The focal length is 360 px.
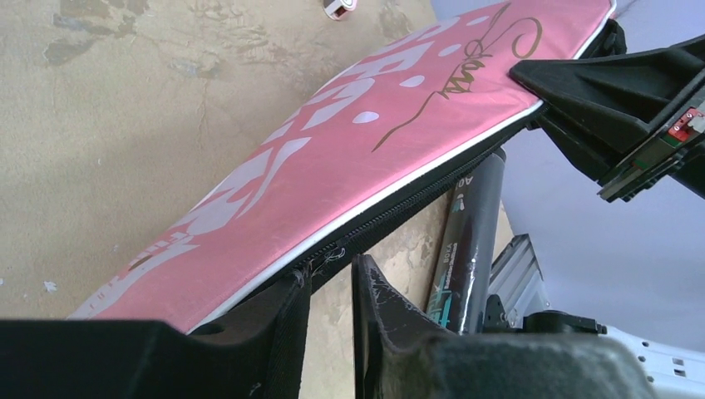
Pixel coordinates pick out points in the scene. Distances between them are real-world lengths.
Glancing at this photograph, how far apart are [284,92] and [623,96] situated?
0.906 feet

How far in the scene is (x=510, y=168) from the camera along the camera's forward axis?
26.25 inches

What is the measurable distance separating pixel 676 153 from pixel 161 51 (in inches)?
13.29

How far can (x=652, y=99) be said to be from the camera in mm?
181

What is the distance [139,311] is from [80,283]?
0.127m

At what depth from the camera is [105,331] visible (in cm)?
3.3

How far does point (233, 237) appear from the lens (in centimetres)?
14.6

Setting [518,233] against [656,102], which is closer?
[656,102]

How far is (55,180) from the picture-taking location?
8.48 inches

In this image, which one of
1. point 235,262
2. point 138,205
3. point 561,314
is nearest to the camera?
point 235,262

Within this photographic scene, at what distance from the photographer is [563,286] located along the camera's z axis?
2.265 ft

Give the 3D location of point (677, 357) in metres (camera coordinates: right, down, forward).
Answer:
(0.315, 0.153, 0.349)

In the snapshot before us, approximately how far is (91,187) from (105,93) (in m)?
0.068

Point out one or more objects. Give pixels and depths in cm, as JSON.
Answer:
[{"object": "pink racket bag", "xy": [357, 158], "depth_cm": 17.0}, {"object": "zip", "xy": [391, 208], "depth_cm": 15.6}]

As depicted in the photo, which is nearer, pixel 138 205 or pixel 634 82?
pixel 634 82

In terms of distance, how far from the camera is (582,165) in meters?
0.215

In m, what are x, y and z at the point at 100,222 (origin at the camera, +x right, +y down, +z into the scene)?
(-0.165, 0.012, 0.227)

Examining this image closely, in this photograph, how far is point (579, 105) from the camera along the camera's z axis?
19.2 cm
